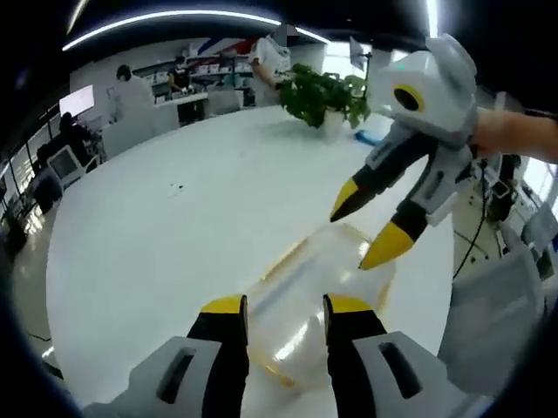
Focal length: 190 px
1. Which is farther out, the white table at (x=174, y=235) or the spot at (x=349, y=189)? Reply in plain English.
That would be the white table at (x=174, y=235).
2. Give me the range from the camera to the potted plant at (x=323, y=91). Reply in plain English.
529 millimeters from the camera.
3. What's the 3D distance the spot at (x=295, y=58) to the white table at (x=174, y=235)? Reply in plain English.
approx 5830 millimeters
4. From this vantage point, how far off is the spot at (x=415, y=331)? Reply in plain English.
164 millimeters from the camera.
5. Depth reading at the spot at (x=424, y=135)? Reply in plain English.
Depth: 121 millimeters.
6. which is deeper the spot at (x=383, y=76) or the spot at (x=326, y=144)
Reply in plain English.
The spot at (x=326, y=144) is further away.
7. The spot at (x=295, y=58) is how far from the camera? Reply in plain English.
4053 millimeters.
